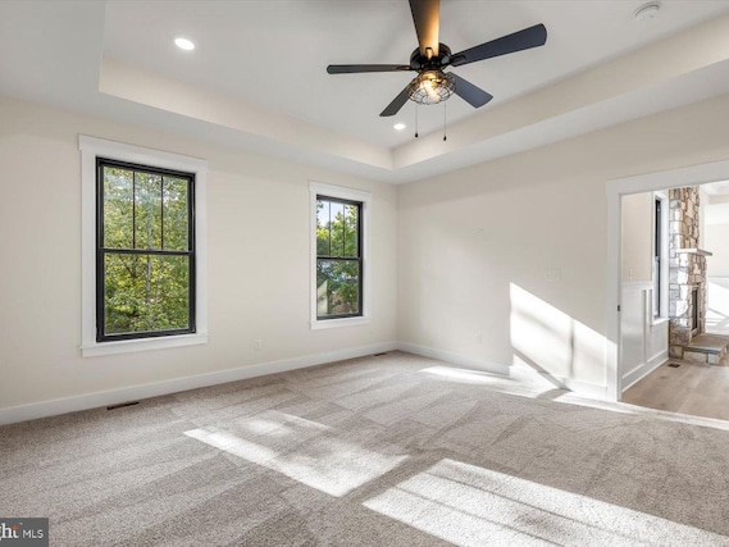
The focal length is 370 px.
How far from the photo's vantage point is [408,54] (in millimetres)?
3068

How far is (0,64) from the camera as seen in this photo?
106 inches

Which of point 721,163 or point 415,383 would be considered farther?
point 415,383

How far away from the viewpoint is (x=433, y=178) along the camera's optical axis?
5.57 m

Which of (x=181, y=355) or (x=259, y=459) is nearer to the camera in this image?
(x=259, y=459)

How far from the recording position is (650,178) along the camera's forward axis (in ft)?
11.3

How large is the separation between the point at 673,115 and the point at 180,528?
4.88 m

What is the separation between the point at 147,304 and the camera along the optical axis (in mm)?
3925

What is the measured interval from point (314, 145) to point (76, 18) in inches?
97.8

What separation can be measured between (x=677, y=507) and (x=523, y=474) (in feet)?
2.58

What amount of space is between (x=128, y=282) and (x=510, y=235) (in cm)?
440

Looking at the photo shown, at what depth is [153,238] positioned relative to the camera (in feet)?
12.9

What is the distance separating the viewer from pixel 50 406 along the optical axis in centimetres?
331

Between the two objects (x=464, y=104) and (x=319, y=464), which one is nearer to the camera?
(x=319, y=464)

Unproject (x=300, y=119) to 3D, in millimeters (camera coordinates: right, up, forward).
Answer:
(-750, 1808, 4314)

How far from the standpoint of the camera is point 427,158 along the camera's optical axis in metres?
4.77

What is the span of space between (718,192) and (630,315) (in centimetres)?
620

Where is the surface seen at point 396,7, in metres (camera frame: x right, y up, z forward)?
(0.22, 1.83, 2.51)

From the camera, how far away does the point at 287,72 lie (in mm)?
3332

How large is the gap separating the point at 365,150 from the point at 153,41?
269cm

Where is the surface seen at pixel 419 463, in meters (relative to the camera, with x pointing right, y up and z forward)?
(0.38, -1.29, 2.49)

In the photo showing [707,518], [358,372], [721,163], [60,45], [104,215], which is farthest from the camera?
[358,372]

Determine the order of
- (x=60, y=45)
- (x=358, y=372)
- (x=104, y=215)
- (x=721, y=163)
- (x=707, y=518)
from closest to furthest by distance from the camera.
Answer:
(x=707, y=518) < (x=60, y=45) < (x=721, y=163) < (x=104, y=215) < (x=358, y=372)
